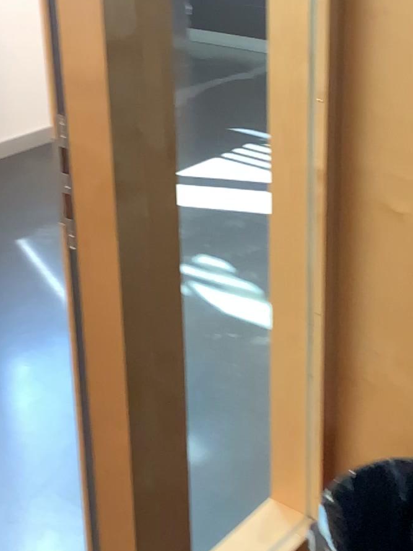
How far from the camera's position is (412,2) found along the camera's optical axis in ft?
5.43

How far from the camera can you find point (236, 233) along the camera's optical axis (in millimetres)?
2051

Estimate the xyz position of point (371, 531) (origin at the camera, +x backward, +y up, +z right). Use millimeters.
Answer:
(-2002, -502, 325)

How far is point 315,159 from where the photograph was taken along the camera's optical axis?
186 cm

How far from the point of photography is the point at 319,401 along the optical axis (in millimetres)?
2115

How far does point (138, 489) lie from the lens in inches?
65.9

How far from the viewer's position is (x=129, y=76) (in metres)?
1.42

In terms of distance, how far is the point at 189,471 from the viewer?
230cm

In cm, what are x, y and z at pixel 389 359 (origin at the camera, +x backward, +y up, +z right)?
(-198, -17, 36)

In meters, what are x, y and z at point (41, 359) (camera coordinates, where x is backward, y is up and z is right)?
(-3.03, -0.25, -0.49)

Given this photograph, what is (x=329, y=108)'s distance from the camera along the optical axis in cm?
182

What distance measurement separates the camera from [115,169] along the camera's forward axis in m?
1.48

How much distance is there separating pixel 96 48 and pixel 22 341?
184cm
